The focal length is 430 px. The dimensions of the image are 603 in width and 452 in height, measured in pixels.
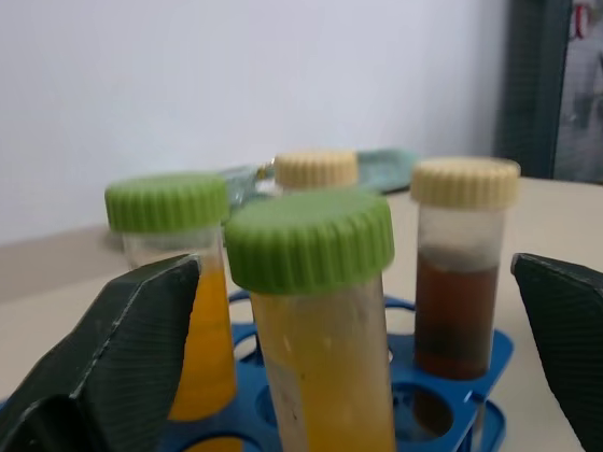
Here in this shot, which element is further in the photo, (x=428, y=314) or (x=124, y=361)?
(x=428, y=314)

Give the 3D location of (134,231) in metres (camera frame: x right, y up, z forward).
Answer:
(-0.045, -0.002, 0.117)

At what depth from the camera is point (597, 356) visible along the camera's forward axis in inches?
2.64

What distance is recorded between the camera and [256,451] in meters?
0.12

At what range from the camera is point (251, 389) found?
0.470ft

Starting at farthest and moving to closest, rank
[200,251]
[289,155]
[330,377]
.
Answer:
[289,155] > [200,251] > [330,377]

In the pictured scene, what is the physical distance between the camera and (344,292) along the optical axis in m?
0.08

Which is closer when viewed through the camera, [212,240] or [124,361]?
[124,361]

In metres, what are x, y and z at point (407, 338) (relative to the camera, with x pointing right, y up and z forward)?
(0.043, -0.046, 0.171)

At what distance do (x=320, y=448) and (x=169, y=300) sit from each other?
0.149 ft

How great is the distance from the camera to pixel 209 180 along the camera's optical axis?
0.13 m

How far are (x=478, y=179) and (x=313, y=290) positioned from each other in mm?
78

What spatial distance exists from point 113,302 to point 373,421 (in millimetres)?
60

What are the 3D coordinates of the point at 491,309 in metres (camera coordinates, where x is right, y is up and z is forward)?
(0.066, -0.029, 0.144)

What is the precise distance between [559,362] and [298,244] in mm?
55

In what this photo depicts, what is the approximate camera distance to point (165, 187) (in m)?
0.12

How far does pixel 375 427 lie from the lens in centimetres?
9.3

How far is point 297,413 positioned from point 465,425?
6.5 cm

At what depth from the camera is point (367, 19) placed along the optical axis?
83.5 cm

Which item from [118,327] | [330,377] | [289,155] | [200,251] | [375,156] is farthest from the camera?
[375,156]

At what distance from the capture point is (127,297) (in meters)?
0.07

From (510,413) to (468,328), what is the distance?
0.237ft

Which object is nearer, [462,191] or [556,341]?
[556,341]
